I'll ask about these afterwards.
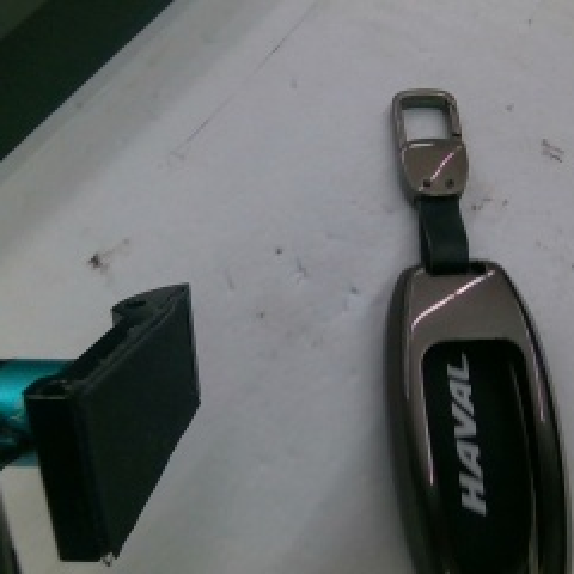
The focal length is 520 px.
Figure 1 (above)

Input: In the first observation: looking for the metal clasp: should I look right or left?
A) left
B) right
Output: B) right
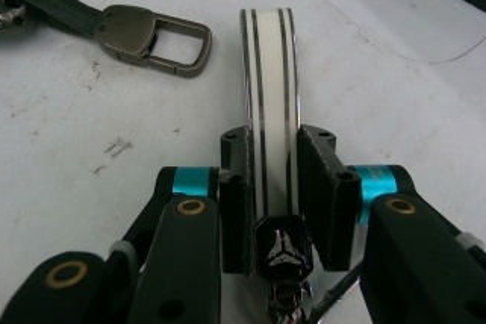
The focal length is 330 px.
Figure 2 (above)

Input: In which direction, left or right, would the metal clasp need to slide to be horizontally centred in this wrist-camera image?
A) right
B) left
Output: A) right
